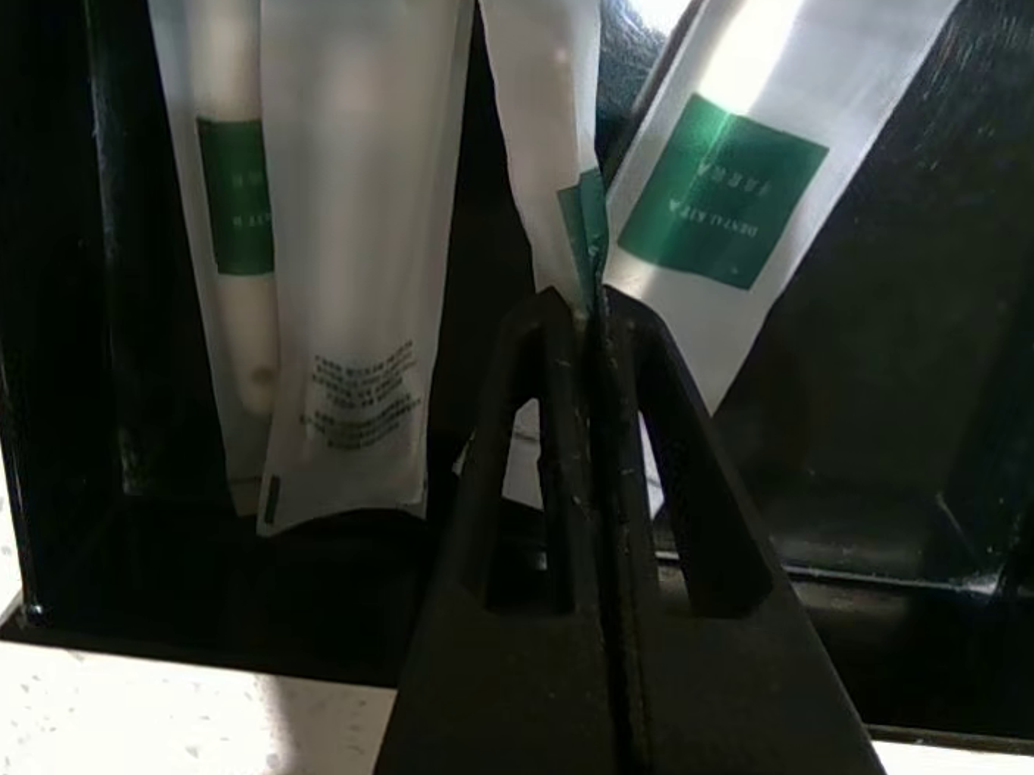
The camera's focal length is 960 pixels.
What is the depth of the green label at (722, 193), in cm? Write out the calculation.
Actual size ≈ 2.8 cm
Edge pixels: (683, 271), (759, 123)
Apparent size = √((759 − 683)² + (271 − 123)²) = 166 px
Distance from the camera = focal length × actual size / apparent size = 960 × 2.8 / 166 = 16.2 cm
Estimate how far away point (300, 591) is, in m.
0.188
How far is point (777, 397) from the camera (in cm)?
19.4
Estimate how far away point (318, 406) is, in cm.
17.0
